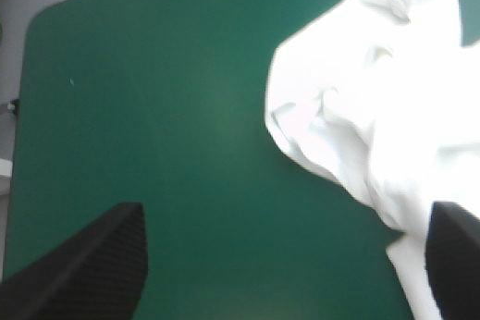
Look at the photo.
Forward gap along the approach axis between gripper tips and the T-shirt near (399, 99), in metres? 0.245
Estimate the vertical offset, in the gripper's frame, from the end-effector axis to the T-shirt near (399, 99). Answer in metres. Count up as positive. -0.048
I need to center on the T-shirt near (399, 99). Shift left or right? right
